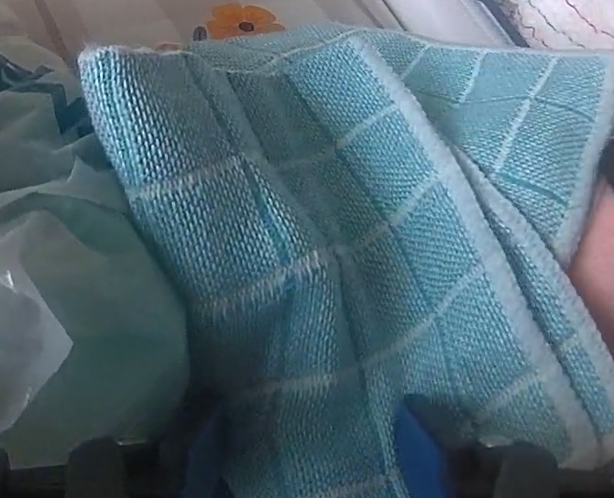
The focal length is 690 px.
Locate the teal towel and estimate the distance from the camera (centimetres).
Answer: x=356, y=232, 15.9 cm
What's the range from the camera to pixel x=388, y=6, in centimetres? Leave out the unit.
Answer: 35.5
